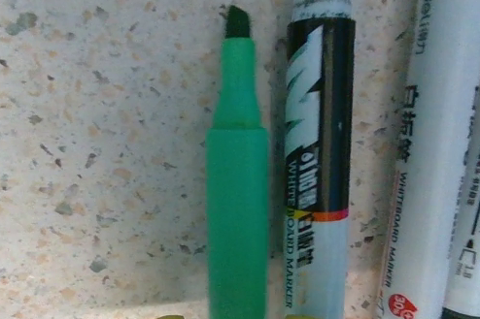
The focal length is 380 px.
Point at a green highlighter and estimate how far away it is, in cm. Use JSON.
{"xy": [236, 200], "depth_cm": 8.7}
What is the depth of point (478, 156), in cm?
9.4
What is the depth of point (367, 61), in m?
0.097
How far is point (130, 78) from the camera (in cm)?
9.1
